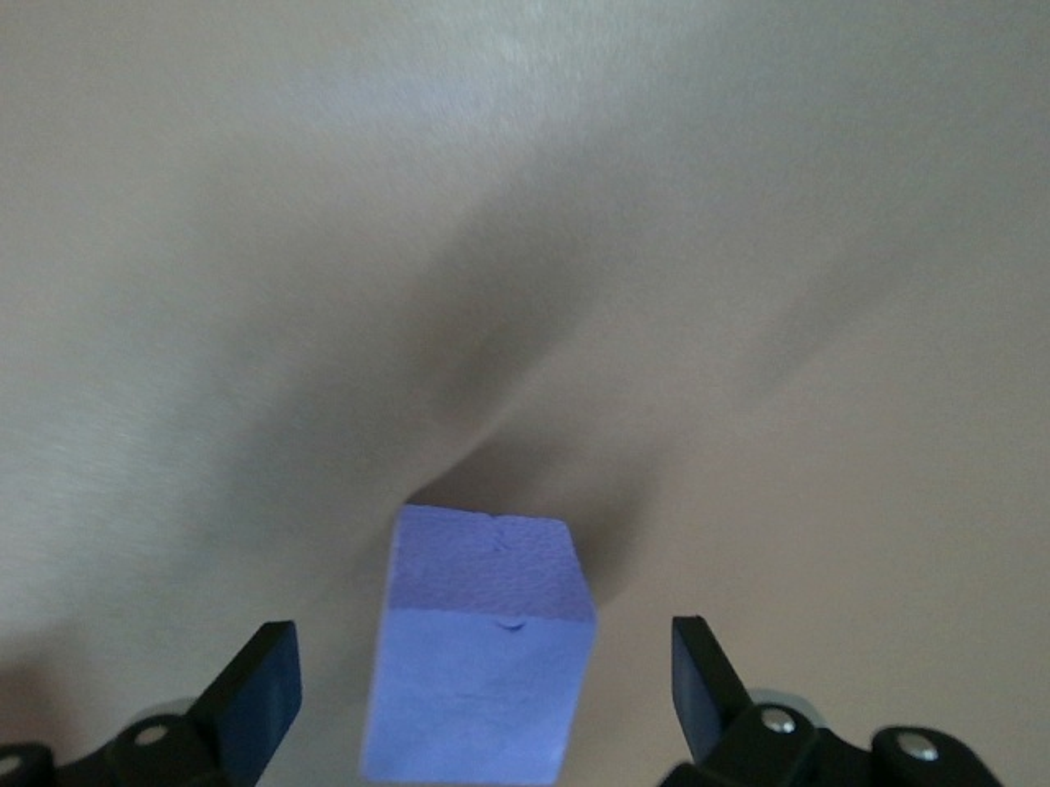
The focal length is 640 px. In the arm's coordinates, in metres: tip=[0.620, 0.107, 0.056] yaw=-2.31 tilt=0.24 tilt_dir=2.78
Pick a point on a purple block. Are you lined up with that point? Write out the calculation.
Purple block: at (486, 638)
Where the gripper would land: (486, 606)
Error right in the image ≈ 0.000 m
Error up in the image ≈ -0.006 m
Image right, in the arm's axes = (cos(yaw), sin(yaw)) = (cos(-2.31), sin(-2.31)) = (-0.674, -0.739)
Image up, in the arm's axes = (-sin(yaw), cos(yaw)) = (0.739, -0.674)
Move = error right × image right + error up × image up = 0.000 × (-0.674, -0.739) + (-0.006) × (0.739, -0.674) = (-0.004, 0.004) m
Target = tip + move = (0.620, 0.107) + (-0.004, 0.004) = (0.616, 0.111) m
Length of the move = √((-0.004)² + 0.004²) = 0.006 m
Lined up (within 0.02 m)? 0.006 < 0.02, so yes
